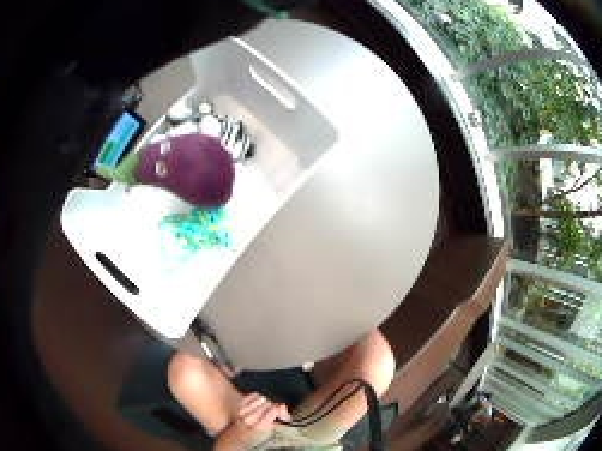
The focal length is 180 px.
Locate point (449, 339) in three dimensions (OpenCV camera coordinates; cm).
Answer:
(79.8, 61.4, 66.0)

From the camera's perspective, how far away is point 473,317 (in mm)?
727

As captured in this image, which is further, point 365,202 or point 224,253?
point 365,202

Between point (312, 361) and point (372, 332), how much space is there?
192 millimetres

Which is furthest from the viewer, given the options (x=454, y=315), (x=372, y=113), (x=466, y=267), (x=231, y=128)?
(x=466, y=267)

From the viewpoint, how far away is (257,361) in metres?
0.358

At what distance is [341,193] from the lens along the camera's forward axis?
0.385 meters

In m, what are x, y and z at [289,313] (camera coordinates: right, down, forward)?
(-0.029, 0.191, 0.371)

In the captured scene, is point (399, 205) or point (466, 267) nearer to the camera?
point (399, 205)

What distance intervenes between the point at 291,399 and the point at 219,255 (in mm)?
704

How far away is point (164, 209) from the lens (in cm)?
24.7

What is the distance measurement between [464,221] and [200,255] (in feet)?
5.719

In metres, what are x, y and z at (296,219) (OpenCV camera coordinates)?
(-0.010, -0.012, 0.364)

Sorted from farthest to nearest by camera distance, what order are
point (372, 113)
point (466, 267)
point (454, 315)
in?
point (466, 267), point (454, 315), point (372, 113)

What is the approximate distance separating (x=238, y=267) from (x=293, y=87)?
311 millimetres

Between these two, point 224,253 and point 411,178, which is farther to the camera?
point 411,178

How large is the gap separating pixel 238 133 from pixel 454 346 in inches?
55.37

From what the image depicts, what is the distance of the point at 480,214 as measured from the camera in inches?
37.54

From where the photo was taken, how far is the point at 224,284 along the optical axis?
1.101 ft

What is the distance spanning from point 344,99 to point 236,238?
387 mm

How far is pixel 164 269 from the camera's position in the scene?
239mm

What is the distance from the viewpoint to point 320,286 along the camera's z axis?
1.267ft

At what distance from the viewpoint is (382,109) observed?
15.61 inches
